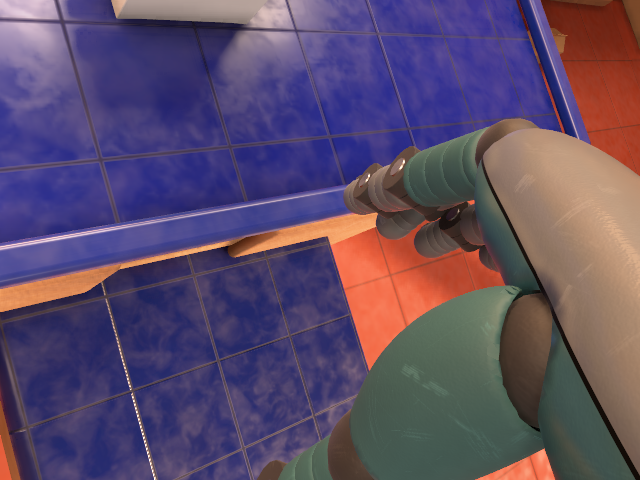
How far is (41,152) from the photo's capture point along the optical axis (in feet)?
1.973

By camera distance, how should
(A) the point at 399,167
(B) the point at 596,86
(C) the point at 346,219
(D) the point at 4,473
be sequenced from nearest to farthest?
(A) the point at 399,167, (C) the point at 346,219, (D) the point at 4,473, (B) the point at 596,86

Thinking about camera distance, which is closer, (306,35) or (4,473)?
(306,35)

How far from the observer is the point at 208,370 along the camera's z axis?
3.466ft

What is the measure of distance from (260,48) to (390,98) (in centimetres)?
22.8

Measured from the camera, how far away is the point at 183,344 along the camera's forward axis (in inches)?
41.03

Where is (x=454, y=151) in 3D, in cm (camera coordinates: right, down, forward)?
(3.4, -2.2, 15.1)

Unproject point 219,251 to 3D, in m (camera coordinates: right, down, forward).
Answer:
(-0.190, 0.022, 1.126)

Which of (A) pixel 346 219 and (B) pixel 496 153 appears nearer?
(B) pixel 496 153

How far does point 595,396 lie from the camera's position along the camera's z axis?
0.257 ft

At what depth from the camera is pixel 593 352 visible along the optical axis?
8.2 cm

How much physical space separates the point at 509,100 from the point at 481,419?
1.098 meters

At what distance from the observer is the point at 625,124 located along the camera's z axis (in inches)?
132.02

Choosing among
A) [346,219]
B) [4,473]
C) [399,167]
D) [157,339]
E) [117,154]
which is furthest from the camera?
[4,473]

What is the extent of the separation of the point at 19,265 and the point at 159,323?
1.657ft

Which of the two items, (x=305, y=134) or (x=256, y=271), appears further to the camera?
(x=256, y=271)

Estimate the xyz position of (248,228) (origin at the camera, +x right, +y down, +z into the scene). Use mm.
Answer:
(-82, -13, 683)

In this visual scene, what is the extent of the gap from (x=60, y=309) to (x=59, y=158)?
41.0cm

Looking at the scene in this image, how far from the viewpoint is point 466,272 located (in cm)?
229.0

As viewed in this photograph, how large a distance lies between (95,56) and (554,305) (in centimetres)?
67.0

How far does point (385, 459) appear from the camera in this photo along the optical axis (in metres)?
0.111

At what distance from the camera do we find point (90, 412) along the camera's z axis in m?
0.930

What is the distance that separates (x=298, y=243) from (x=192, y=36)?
570 millimetres
